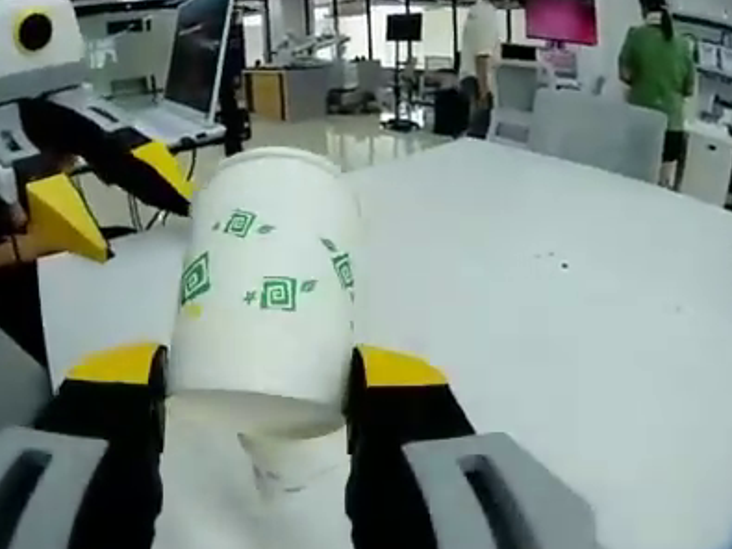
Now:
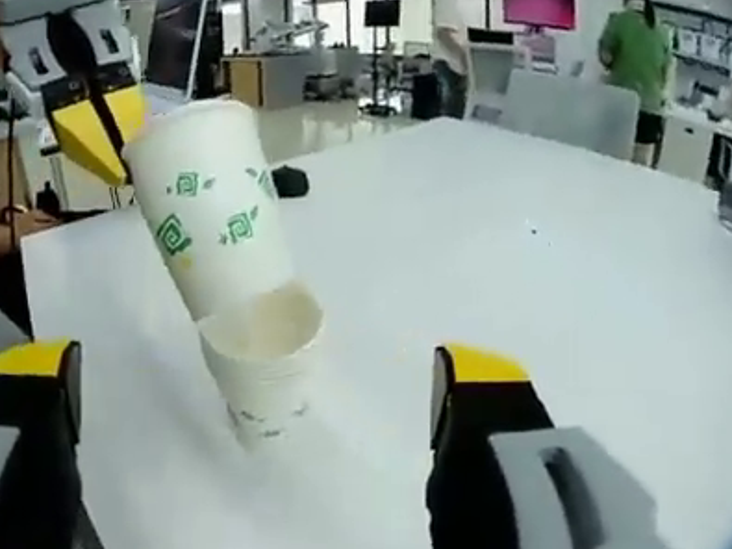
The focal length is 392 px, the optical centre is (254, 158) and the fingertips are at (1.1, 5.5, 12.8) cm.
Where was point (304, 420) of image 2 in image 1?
[326, 472]
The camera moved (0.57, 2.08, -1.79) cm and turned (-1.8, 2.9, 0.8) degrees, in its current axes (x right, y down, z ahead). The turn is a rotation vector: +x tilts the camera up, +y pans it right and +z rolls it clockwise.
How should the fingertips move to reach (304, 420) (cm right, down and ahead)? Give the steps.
In image 1: (326, 472)
Lens distortion: too large to triangulate
Depth by eye ≈ 24.3 cm
Right of the camera ≈ 3.8 cm
Down from the camera ≈ 19.5 cm
Offset = (right, down, depth) − fingertips = (3.8, 19.5, 24.3) − (1.1, 5.5, 12.8) = (2.7, 14.0, 11.5) cm
Between the fingers? no
